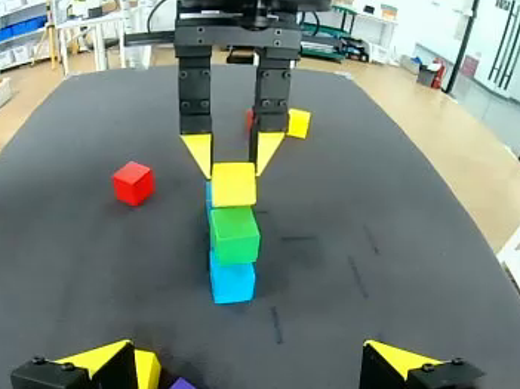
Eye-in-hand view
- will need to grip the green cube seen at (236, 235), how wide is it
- approximately 3.3 centimetres
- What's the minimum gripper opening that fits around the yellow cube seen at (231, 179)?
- approximately 3.0 centimetres
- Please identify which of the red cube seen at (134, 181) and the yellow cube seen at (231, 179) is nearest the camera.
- the yellow cube
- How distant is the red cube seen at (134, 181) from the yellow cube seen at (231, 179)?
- approximately 12.3 centimetres
